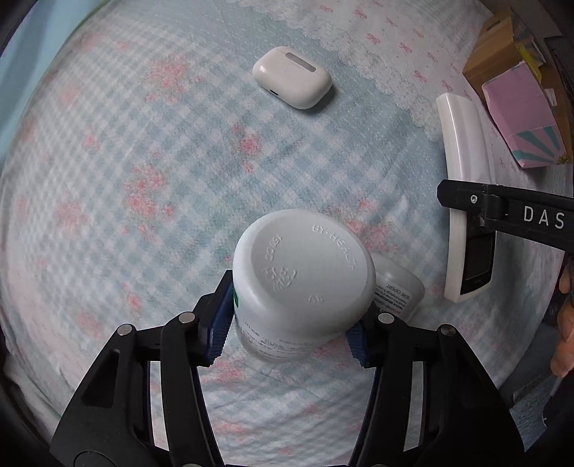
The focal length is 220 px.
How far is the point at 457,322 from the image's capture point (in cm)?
16.7

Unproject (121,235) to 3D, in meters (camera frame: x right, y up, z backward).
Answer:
(-0.139, -0.013, -0.147)

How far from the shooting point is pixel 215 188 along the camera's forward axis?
153 millimetres

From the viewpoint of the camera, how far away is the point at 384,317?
3.02 inches

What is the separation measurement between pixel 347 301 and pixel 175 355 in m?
0.059

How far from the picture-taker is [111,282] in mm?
147

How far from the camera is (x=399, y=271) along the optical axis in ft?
0.390

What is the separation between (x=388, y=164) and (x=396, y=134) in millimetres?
30

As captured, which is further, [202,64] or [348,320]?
[202,64]

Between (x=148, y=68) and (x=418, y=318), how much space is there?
1.147 ft

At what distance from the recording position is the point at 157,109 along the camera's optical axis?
146mm

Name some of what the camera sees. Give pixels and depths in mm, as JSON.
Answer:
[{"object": "white earbud case", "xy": [292, 77], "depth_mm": 138}, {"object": "white supplement bottle", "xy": [301, 272], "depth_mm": 72}, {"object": "small white tub", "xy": [396, 287], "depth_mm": 114}]

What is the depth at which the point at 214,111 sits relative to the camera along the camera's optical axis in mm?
150

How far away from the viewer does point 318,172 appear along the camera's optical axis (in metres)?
0.159

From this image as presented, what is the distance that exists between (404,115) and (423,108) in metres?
0.028

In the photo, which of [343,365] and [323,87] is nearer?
[323,87]

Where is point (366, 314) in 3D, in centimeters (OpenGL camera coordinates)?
(3.3, -4.0, -8.2)

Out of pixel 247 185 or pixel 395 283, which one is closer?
pixel 395 283
